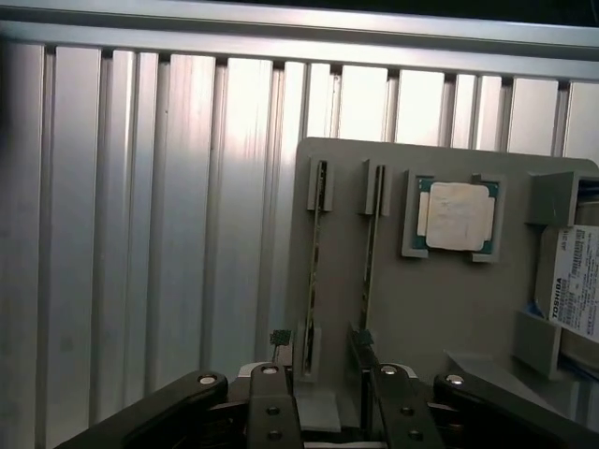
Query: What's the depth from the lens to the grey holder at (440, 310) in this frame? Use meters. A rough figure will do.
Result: 0.25 meters.
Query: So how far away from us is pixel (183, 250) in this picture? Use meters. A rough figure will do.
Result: Its depth is about 0.26 meters.
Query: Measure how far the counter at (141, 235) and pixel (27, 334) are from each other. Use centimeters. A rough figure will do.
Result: Somewhere around 11 centimeters.
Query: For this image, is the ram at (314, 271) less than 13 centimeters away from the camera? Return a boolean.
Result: false
